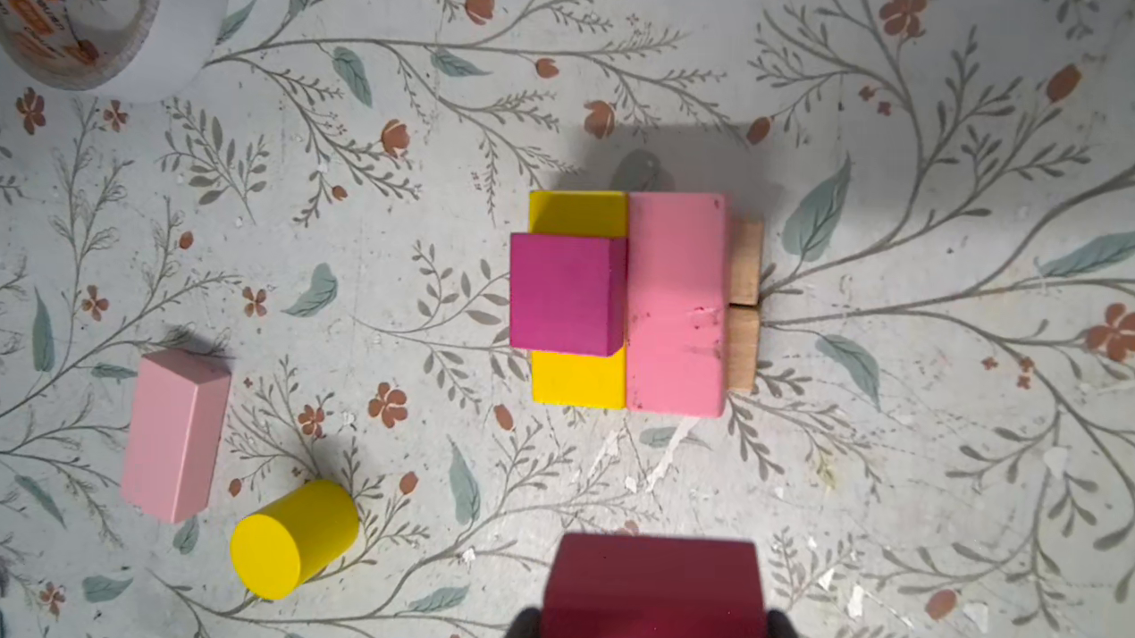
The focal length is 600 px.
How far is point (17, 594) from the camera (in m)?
0.290
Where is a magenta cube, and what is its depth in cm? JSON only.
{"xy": [569, 271], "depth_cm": 16.0}
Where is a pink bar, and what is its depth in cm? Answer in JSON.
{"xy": [170, 445], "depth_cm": 23.8}
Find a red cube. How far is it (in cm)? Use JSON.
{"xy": [652, 606], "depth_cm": 7.9}
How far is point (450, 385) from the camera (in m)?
0.224
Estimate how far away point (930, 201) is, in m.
0.180
